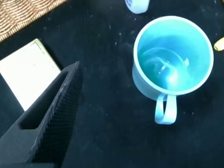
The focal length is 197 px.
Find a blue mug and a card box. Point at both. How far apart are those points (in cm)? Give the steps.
Blue mug: at (173, 65), depth ≈ 26.4 cm
Card box: at (26, 76), depth ≈ 24.8 cm
Gap in the image plane ≈ 19.0 cm
Depth gap = 26.4 - 24.8 = 1.6 cm
Total distance = √(gap in the image plane² + depth gap²) = √(19.0² + 1.6²) = 19.1 cm
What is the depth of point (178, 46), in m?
0.23
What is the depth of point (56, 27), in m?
0.28
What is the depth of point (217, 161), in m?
0.25
